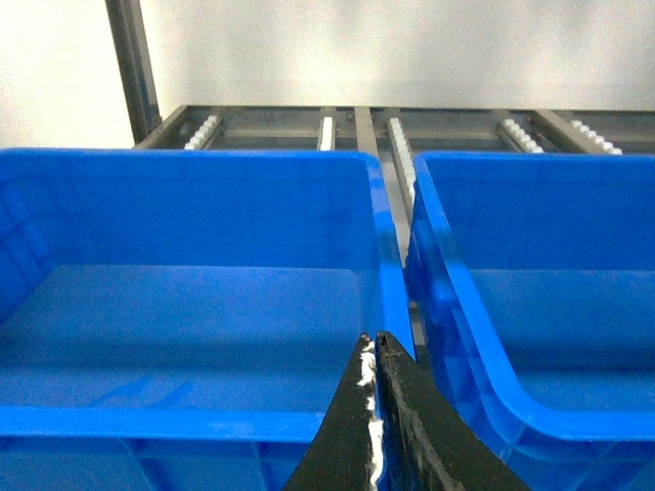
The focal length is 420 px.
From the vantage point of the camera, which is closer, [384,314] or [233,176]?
[384,314]

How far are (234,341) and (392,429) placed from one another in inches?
15.01

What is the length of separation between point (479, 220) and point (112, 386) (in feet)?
1.39

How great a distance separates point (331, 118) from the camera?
985 millimetres

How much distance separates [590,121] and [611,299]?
2.387 ft

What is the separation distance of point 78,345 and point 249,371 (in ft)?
0.61

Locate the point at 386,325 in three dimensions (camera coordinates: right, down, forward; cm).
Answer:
(2.7, 4.0, 24.1)

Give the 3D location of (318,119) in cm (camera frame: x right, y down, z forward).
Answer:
(-4.9, -33.9, 100.8)

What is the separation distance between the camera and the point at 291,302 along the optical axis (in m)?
0.48

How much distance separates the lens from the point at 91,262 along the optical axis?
0.51 meters

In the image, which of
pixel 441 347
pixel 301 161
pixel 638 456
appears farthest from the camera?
pixel 301 161

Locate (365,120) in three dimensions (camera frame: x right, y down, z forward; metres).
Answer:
(0.060, -0.310, 0.931)

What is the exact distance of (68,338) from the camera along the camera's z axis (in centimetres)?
43.6

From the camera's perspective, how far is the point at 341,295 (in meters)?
0.48

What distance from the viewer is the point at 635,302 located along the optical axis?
495mm

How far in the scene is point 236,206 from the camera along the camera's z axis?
1.526 feet

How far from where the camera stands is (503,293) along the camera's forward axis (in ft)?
1.63

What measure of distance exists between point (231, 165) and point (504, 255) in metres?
0.34

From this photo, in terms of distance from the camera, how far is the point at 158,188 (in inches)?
17.90

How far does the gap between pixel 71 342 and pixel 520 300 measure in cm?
50.1

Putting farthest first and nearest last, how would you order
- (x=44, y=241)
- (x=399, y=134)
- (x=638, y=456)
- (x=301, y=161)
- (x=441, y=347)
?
(x=399, y=134) > (x=44, y=241) > (x=301, y=161) > (x=441, y=347) > (x=638, y=456)

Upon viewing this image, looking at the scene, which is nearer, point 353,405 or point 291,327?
point 353,405

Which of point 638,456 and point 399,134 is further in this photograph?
point 399,134
